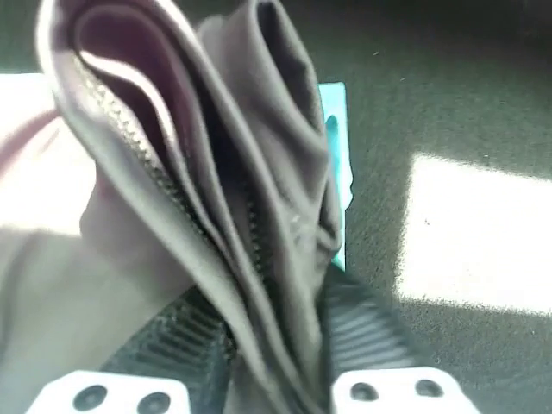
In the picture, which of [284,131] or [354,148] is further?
[354,148]

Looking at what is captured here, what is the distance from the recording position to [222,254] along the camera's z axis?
0.109 meters

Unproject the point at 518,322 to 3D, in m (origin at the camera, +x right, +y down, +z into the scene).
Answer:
(0.151, 0.074, 0.240)

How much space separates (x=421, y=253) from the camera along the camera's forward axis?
0.222 metres

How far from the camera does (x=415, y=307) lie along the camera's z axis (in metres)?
0.220

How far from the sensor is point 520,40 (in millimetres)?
248

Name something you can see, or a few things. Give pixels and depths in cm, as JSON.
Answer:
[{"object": "bunched grey-brown shirt", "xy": [199, 172], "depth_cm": 10.8}]

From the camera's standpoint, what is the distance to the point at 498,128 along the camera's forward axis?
0.240 metres

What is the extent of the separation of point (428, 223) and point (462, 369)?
87 mm

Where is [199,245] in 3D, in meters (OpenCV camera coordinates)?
(-0.020, 0.012, 0.109)

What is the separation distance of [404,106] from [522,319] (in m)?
0.150

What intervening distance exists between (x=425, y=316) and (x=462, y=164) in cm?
9.1

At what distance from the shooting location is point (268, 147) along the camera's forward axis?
10.9 centimetres

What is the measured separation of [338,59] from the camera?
0.210 metres

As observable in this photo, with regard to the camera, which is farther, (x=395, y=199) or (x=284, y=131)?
(x=395, y=199)

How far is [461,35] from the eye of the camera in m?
0.234

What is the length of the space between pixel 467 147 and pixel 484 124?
0.019 m

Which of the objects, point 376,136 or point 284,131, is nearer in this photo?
point 284,131
